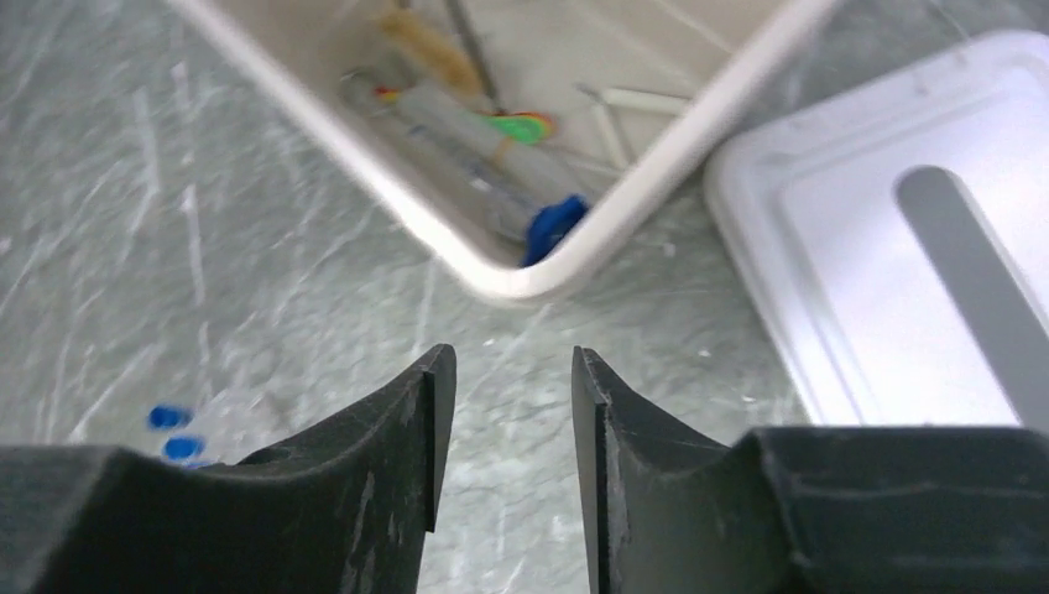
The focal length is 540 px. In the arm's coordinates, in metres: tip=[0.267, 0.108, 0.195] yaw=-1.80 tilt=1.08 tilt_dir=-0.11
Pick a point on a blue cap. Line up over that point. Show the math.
Blue cap: at (558, 217)
Where the gripper would land: (589, 384)
Error right in the picture ≈ -0.011 m
Error up in the picture ≈ 0.091 m
Picture right, in the arm's axes = (cos(yaw), sin(yaw)) = (cos(-1.80), sin(-1.80)) = (-0.227, -0.974)
Picture up, in the arm's axes = (-sin(yaw), cos(yaw)) = (0.974, -0.227)
Move = error right × picture right + error up × picture up = -0.011 × (-0.227, -0.974) + 0.091 × (0.974, -0.227) = (0.091, -0.010) m
New position = tip + move = (0.267, 0.108) + (0.091, -0.010) = (0.358, 0.098) m
Distance to move = √(0.091² + (-0.010)²) = 0.092 m
Lined up to begin with (within 0.02 m)? 0.092 ≥ 0.02, so no
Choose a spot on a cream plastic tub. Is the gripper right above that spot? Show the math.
Cream plastic tub: at (687, 48)
Where the gripper would land: (589, 384)
Error right in the picture ≈ 0.067 m
Error up in the picture ≈ 0.206 m
Picture right, in the arm's axes = (cos(yaw), sin(yaw)) = (cos(-1.80), sin(-1.80)) = (-0.227, -0.974)
Picture up, in the arm's axes = (-sin(yaw), cos(yaw)) = (0.974, -0.227)
Move = error right × picture right + error up × picture up = 0.067 × (-0.227, -0.974) + 0.206 × (0.974, -0.227) = (0.185, -0.112) m
New position = tip + move = (0.267, 0.108) + (0.185, -0.112) = (0.452, -0.004) m
Distance to move = √(0.185² + (-0.112)²) = 0.216 m
Lined up (within 0.02 m)? 0.216 ≥ 0.02, so no
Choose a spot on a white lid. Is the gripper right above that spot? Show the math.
White lid: at (893, 262)
Where the gripper would land: (589, 384)
Error right in the picture ≈ 0.173 m
Error up in the picture ≈ 0.066 m
Picture right, in the arm's axes = (cos(yaw), sin(yaw)) = (cos(-1.80), sin(-1.80)) = (-0.227, -0.974)
Picture up, in the arm's axes = (-sin(yaw), cos(yaw)) = (0.974, -0.227)
Move = error right × picture right + error up × picture up = 0.173 × (-0.227, -0.974) + 0.066 × (0.974, -0.227) = (0.025, -0.183) m
New position = tip + move = (0.267, 0.108) + (0.025, -0.183) = (0.292, -0.075) m
Distance to move = √(0.025² + (-0.183)²) = 0.185 m
Lined up (within 0.02 m)? 0.185 ≥ 0.02, so no
